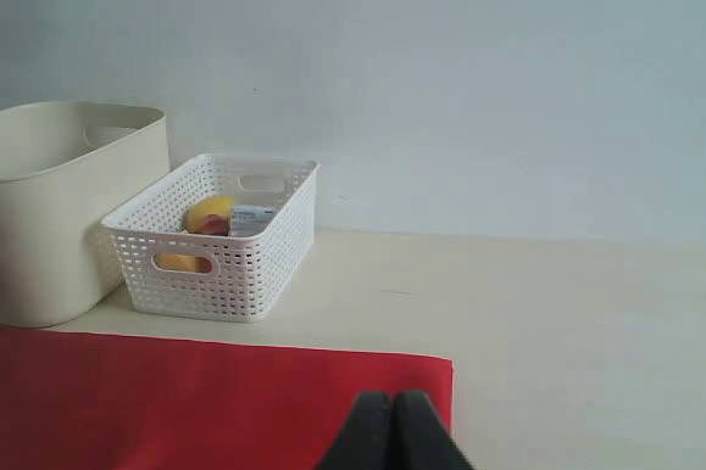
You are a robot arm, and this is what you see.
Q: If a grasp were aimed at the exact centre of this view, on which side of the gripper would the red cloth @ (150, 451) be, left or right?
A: Left
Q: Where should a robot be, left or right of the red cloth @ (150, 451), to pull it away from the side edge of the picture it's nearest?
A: Right
